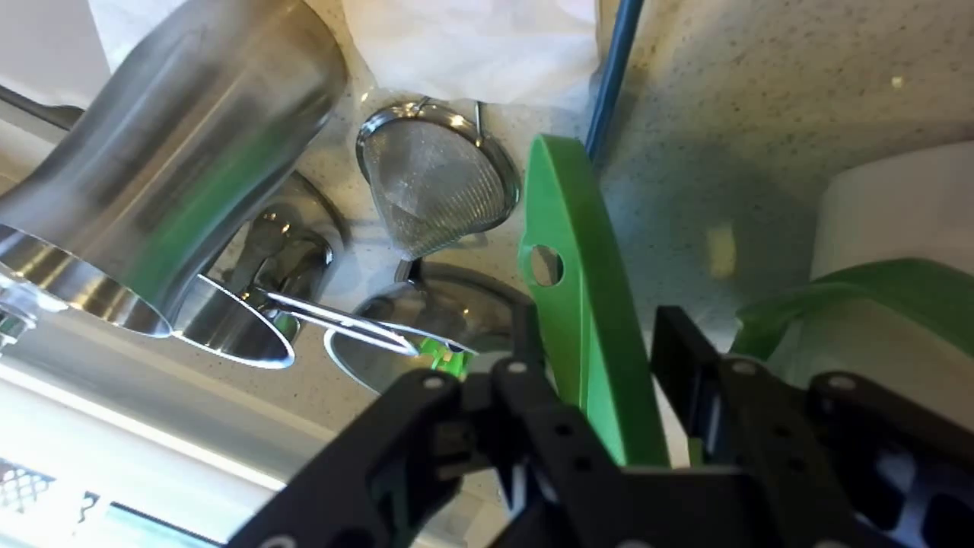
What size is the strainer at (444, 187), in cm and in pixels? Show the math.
Actual size ≈ 7.4 cm
Edge pixels: (410, 102), (464, 235)
Size in the image = √((464 − 410)² + (235 − 102)²) = 144 px
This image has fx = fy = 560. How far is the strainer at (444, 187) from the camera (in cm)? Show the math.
Distance from the camera = focal length × actual size / size in the image = 560 × 7.4 / 144 = 28.8 cm
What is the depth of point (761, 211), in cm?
27.7
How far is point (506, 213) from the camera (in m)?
0.324
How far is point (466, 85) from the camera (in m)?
0.260
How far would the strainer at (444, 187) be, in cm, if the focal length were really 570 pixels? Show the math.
Distance from the camera = focal length × actual size / size in the image = 570 × 7.4 / 144 = 29.3 cm
